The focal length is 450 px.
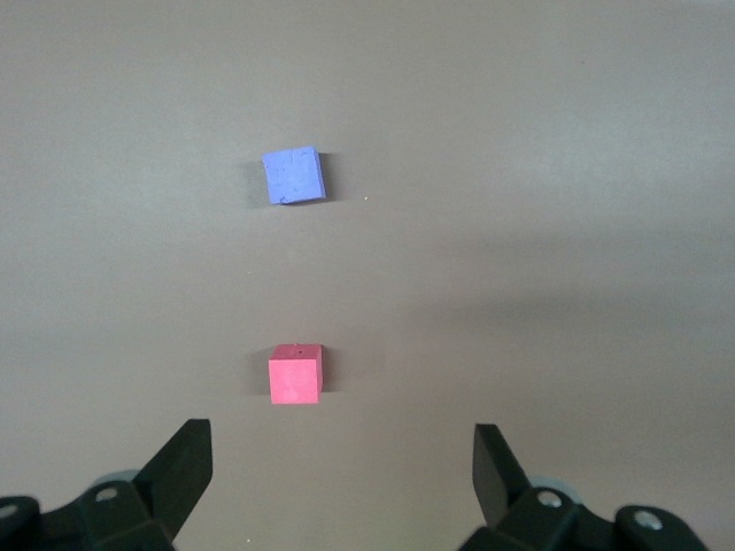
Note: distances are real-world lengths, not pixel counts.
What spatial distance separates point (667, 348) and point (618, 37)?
41.8 centimetres

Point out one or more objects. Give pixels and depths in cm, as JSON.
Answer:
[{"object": "red-pink cube", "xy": [296, 373], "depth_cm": 55.9}, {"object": "purple-blue cube", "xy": [294, 177], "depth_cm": 51.6}]

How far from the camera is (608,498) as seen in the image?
0.652 metres

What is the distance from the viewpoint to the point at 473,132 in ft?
1.863

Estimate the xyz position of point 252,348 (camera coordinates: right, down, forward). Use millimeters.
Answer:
(-163, 93, 611)

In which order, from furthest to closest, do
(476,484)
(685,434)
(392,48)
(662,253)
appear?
(685,434), (662,253), (392,48), (476,484)

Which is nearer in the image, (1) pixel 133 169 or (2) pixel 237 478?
(1) pixel 133 169

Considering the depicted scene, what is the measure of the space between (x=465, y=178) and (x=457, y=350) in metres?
0.232

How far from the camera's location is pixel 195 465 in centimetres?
13.8

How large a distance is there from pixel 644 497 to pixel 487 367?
31.6 centimetres

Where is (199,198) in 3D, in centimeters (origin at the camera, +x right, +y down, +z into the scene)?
(-22.3, -10.7, 57.7)

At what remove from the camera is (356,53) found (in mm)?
551

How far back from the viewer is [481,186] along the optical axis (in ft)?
1.900

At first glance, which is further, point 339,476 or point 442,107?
point 339,476

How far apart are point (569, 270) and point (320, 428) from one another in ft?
1.335

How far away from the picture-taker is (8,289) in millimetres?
592

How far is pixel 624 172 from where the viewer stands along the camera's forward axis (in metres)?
0.578

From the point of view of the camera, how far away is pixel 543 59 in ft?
1.819
